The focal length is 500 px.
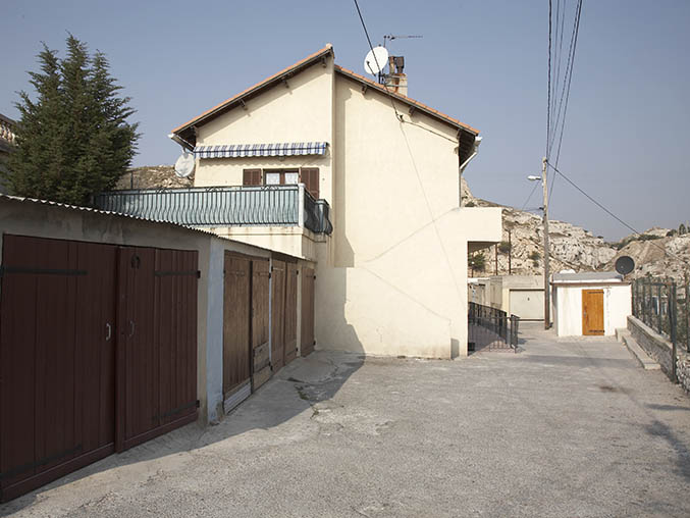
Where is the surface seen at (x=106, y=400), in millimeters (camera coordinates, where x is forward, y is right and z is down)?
(4971, -2408, 1425)

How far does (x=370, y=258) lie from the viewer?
607 inches

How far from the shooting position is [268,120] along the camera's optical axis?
51.3 feet

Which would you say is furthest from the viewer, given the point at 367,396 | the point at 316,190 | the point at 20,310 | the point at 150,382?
the point at 316,190

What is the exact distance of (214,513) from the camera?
4072 mm

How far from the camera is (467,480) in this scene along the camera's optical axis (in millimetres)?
5078

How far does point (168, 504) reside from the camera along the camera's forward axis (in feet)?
13.7

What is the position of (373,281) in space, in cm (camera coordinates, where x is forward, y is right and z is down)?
(1454, 82, 66)

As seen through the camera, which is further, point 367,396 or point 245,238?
point 245,238

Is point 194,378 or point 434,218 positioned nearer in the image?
point 194,378

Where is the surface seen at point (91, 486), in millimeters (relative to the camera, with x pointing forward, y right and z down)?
(4352, -2245, 2015)

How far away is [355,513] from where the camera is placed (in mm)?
4210

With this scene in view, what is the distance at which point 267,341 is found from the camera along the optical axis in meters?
9.40

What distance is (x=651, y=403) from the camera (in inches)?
353

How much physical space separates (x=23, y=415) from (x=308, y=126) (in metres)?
12.6

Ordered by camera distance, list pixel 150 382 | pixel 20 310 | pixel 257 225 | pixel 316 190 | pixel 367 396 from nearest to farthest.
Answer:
pixel 20 310 < pixel 150 382 < pixel 367 396 < pixel 257 225 < pixel 316 190

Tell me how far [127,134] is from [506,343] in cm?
1440

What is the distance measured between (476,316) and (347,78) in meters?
14.5

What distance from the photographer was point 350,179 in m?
15.6

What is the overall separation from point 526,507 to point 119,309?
14.2ft

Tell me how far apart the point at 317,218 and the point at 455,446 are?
884cm

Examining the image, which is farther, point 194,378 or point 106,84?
point 106,84

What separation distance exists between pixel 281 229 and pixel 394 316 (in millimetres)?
4415
